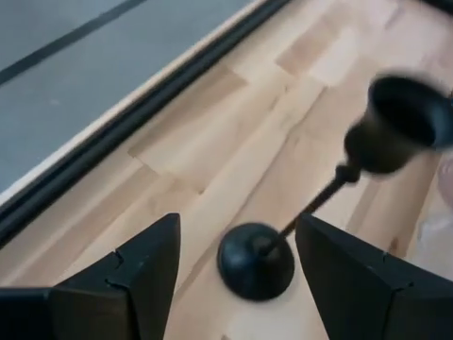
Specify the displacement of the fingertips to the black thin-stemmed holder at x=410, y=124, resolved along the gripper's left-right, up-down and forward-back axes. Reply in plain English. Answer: 59 mm to the right, 35 mm up and 9 mm forward to get there.
